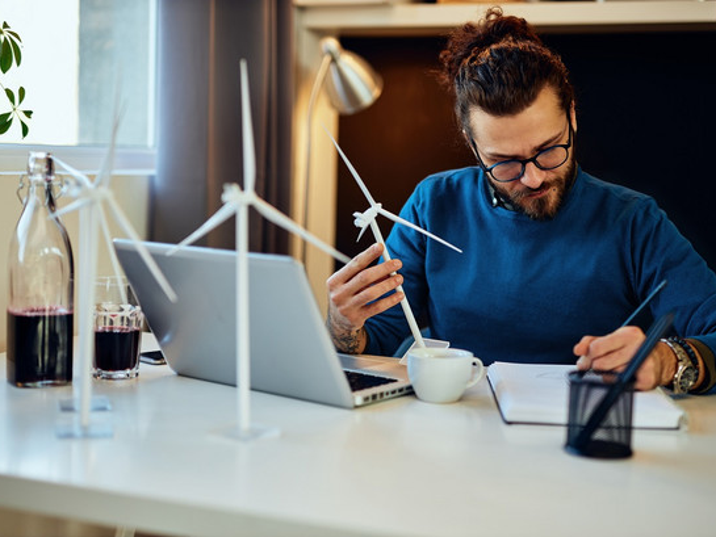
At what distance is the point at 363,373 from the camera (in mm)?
1414

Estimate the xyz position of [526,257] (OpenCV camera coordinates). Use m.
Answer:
(0.33, -0.02, 1.84)

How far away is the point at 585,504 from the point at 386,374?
21.8 inches

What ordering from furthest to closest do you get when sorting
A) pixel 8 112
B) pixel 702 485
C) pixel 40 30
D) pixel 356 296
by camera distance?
1. pixel 40 30
2. pixel 8 112
3. pixel 356 296
4. pixel 702 485

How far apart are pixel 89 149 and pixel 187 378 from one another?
1072mm

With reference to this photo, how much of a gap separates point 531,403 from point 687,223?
6.07 feet

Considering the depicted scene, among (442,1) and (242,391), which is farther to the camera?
(442,1)

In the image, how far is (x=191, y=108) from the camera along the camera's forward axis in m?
2.47

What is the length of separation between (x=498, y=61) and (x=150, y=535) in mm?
1358

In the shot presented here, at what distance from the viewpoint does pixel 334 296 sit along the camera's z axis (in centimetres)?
155

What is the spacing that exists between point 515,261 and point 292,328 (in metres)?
0.78

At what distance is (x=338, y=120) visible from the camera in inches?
126

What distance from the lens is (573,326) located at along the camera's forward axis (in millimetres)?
1811

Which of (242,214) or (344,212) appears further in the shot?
(344,212)

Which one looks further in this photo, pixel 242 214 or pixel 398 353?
pixel 398 353

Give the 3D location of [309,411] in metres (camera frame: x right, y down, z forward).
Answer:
(-0.06, 0.18, 1.22)

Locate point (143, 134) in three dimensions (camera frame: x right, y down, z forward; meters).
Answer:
(-0.59, -0.37, 2.63)

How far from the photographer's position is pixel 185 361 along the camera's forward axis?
140 cm

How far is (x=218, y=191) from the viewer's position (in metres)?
2.50

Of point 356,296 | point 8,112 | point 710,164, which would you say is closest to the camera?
point 356,296

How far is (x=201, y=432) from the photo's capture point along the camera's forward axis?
1124mm

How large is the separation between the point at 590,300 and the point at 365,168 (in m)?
1.48

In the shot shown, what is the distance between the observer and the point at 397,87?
10.3 ft
